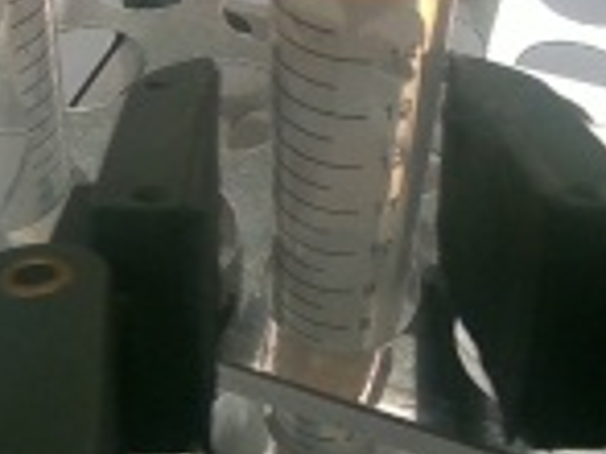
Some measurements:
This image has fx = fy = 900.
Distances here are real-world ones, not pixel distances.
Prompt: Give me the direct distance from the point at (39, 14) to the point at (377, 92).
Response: The straight-line distance between the point at (39, 14) and the point at (377, 92) is 3.7 cm.

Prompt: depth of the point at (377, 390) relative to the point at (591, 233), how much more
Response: The point at (377, 390) sits deeper in the scene than the point at (591, 233), by 2.7 cm.

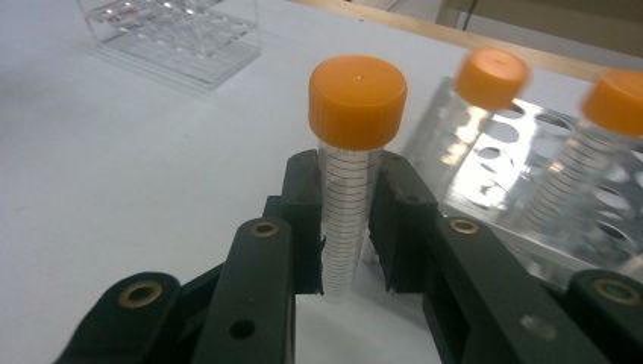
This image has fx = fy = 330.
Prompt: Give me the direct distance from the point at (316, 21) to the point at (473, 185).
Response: The straight-line distance between the point at (316, 21) and the point at (473, 185) is 34.7 cm.

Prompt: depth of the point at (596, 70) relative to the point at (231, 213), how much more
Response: The point at (596, 70) sits deeper in the scene than the point at (231, 213), by 19.3 cm.

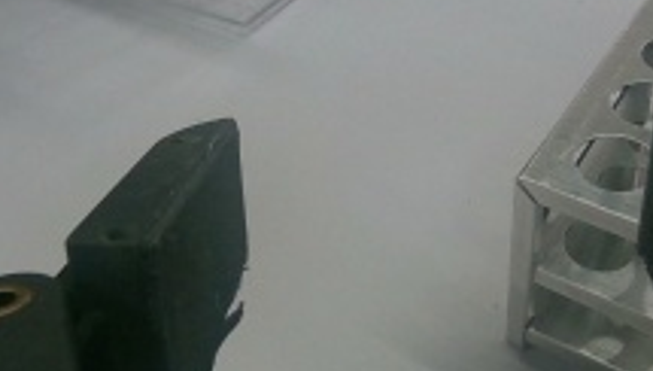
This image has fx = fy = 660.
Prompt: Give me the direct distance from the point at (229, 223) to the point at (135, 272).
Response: The straight-line distance between the point at (229, 223) and the point at (135, 272) is 2.6 cm.

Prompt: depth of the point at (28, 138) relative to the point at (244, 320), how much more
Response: The point at (28, 138) sits deeper in the scene than the point at (244, 320), by 8.5 cm.

